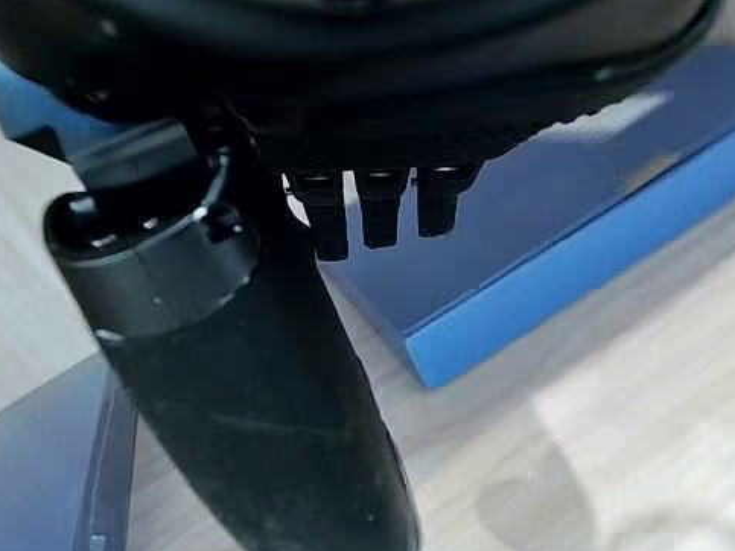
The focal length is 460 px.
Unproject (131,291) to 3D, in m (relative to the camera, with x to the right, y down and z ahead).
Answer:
(-0.034, 0.002, 0.063)

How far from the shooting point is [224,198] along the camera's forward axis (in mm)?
65

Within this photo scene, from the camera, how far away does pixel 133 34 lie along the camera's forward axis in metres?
0.044

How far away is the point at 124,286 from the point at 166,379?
0.058 ft

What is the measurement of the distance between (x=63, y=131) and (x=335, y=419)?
0.065 metres

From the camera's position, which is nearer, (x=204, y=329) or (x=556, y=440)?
(x=204, y=329)

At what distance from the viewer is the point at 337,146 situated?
6.9cm

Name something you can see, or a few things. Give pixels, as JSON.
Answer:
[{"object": "folder", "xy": [579, 218]}]

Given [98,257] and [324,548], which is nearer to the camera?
[98,257]

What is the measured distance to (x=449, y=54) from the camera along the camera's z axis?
0.173ft

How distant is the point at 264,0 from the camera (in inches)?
1.73

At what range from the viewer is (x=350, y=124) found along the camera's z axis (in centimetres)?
6.5

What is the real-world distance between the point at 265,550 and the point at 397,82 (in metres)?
0.096

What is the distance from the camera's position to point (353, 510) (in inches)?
3.96

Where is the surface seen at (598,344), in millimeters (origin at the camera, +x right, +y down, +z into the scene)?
(122, 37, 254)

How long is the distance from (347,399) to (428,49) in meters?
0.064

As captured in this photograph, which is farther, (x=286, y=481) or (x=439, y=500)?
(x=439, y=500)

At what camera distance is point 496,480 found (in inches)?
8.74
